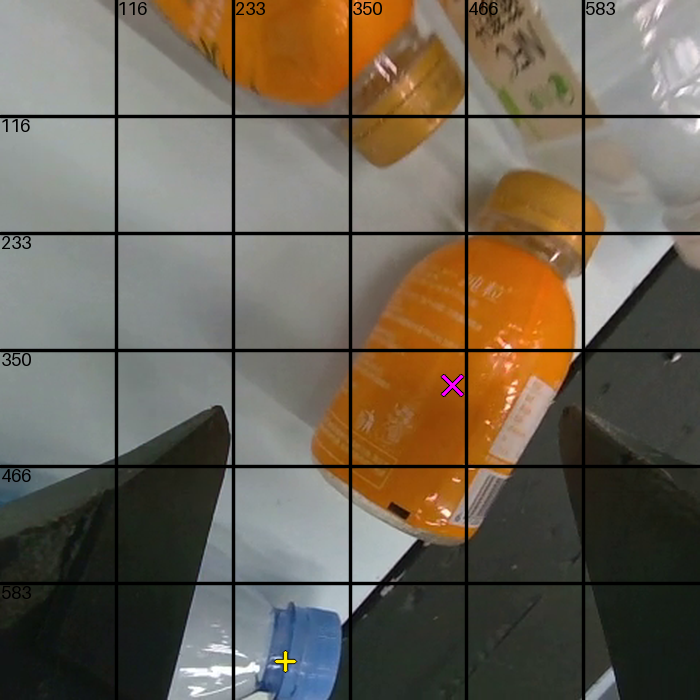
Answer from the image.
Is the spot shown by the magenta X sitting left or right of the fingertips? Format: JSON {"answer": "right"}
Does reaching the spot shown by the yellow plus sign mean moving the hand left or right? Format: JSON {"answer": "left"}
